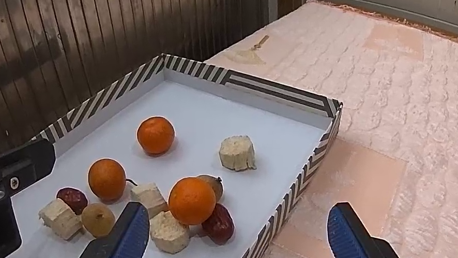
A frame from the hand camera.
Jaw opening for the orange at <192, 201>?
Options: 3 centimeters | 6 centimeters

3 centimeters

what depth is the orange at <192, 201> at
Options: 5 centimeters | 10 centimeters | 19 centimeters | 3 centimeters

19 centimeters

